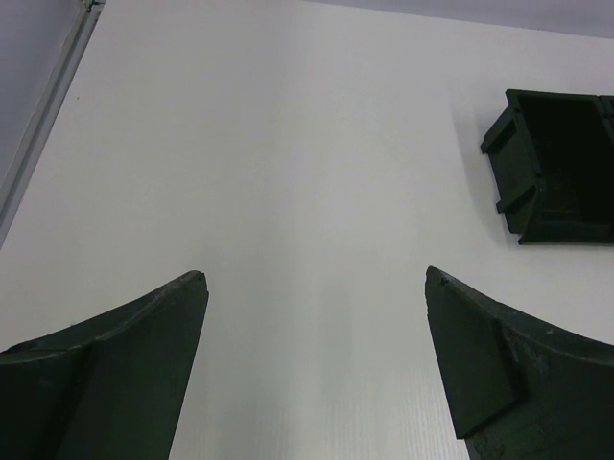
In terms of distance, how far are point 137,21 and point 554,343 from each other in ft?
2.100

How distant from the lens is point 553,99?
443mm

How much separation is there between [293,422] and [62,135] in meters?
0.412

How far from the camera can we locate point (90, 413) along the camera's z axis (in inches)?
2.90

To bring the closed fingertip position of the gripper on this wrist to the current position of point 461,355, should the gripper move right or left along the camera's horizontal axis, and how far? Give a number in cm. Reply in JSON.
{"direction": "right", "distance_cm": 4.3}

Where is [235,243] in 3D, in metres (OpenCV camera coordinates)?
(-0.082, 0.014, 0.402)

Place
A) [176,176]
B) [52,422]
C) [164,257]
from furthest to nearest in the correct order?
[176,176]
[164,257]
[52,422]

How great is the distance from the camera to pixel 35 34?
1.640 ft

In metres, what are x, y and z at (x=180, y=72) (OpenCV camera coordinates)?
(-0.177, -0.214, 0.501)

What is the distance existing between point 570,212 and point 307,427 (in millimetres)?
398

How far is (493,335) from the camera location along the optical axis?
0.090 m

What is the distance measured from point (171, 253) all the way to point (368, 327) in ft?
0.714

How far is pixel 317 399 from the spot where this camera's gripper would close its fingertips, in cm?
23.8

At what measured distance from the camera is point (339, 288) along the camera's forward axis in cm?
39.2

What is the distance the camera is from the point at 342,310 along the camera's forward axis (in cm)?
38.2

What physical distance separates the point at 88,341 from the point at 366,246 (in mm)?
355

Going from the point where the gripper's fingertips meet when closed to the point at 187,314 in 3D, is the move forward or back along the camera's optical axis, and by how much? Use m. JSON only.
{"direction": "back", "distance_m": 0.022}

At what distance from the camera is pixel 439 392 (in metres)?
0.357

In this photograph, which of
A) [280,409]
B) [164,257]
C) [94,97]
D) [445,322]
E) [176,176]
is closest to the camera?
[445,322]

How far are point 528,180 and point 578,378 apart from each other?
1.293ft

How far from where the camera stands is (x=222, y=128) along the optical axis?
0.467 metres

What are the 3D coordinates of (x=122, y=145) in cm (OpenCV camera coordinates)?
(-22.5, -10.2, 44.2)

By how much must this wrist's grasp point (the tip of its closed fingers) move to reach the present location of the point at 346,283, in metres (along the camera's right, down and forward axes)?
(0.036, 0.036, 0.246)

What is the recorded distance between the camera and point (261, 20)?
56.3 cm

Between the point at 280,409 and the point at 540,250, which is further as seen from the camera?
the point at 540,250

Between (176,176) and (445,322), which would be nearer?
(445,322)

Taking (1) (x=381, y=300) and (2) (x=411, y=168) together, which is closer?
(1) (x=381, y=300)
